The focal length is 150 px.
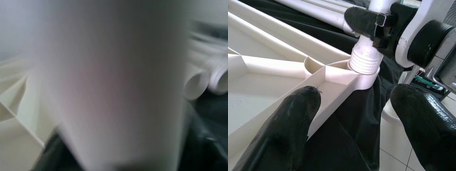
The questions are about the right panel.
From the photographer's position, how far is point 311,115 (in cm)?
8.6

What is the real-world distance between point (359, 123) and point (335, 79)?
3.07 inches

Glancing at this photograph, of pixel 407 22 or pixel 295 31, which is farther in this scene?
pixel 295 31

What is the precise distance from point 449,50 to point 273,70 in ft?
0.741

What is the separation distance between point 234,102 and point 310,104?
0.557ft

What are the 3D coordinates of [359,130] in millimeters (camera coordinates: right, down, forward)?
(22, 63, 202)

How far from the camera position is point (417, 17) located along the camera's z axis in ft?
0.434

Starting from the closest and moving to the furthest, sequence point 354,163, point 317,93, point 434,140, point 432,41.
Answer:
1. point 434,140
2. point 317,93
3. point 432,41
4. point 354,163

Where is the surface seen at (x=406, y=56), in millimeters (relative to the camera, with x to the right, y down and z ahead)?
(65, -30, 150)

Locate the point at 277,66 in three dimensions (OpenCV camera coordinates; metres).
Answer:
(-0.102, -0.029, 0.220)

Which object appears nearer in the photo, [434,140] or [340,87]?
[434,140]

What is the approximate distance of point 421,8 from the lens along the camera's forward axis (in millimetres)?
129

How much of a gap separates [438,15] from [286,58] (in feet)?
0.759

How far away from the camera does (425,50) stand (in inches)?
5.28

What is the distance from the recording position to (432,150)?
64 millimetres

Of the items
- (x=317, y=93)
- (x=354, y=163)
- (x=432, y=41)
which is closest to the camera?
(x=317, y=93)

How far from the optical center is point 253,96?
20.2 centimetres

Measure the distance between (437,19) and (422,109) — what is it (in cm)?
11.8

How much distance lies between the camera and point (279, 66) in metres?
0.219

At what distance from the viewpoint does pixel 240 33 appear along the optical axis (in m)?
0.305

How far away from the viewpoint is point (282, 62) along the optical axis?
0.706 ft

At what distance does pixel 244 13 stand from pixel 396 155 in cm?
96.7
